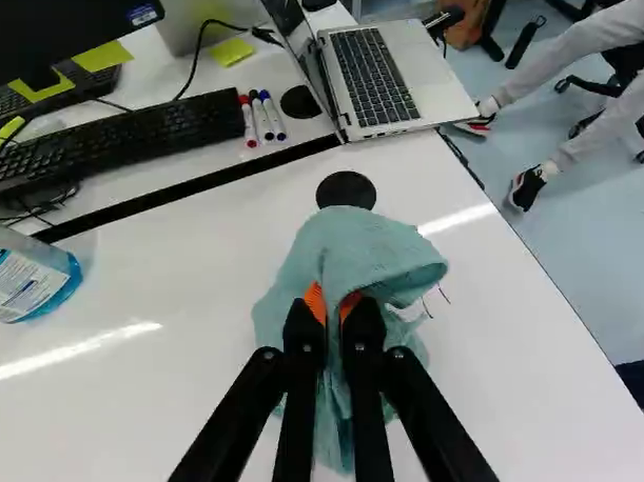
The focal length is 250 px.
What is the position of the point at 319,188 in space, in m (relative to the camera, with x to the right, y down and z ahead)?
(-0.003, -0.080, 0.392)

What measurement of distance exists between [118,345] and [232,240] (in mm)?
185

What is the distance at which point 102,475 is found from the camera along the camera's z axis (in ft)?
0.821

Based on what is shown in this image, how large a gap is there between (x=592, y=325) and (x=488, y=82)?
1541 millimetres

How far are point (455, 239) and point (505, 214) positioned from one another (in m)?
1.146

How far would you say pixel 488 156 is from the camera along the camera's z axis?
137.7 centimetres

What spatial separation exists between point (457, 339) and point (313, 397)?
24.7cm

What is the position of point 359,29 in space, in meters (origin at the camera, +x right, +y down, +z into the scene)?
(0.080, -0.445, 0.534)

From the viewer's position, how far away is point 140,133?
430 millimetres

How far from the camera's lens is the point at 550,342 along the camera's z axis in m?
0.275

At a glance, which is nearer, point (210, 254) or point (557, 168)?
point (210, 254)

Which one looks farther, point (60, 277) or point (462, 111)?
point (462, 111)

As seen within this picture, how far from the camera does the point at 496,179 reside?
1.307 meters

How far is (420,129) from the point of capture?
0.427 metres

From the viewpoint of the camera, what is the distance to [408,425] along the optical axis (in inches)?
4.16

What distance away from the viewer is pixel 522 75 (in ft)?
4.023

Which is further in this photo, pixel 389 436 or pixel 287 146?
pixel 287 146
